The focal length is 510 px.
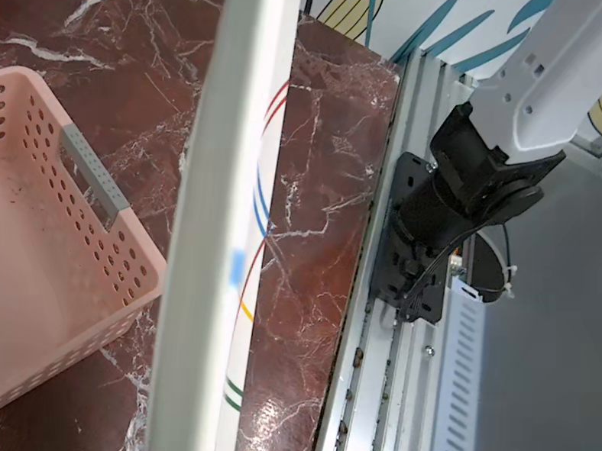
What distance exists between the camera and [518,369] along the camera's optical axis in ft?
1.887

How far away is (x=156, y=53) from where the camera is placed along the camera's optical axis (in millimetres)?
575

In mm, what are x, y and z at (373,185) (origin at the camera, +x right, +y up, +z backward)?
(70, 40, -630)

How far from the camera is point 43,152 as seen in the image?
0.386 m

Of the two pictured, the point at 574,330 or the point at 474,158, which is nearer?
the point at 474,158

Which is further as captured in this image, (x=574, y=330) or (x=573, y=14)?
(x=574, y=330)

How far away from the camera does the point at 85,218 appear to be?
377mm

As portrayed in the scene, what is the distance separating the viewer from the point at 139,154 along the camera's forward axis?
1.605ft

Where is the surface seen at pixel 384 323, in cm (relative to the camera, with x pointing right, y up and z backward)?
(7.1, -8.8, -52.8)

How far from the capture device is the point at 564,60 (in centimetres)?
40.8

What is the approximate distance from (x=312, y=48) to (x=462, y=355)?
0.396 metres

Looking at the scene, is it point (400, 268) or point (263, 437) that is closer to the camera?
point (263, 437)

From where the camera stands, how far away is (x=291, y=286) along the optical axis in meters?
0.498

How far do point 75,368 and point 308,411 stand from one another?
0.195 meters

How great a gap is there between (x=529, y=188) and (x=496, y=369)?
168mm

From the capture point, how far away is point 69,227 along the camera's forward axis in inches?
15.52

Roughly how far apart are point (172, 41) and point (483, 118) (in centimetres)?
33.3

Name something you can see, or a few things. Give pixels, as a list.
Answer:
- plate [225, 204]
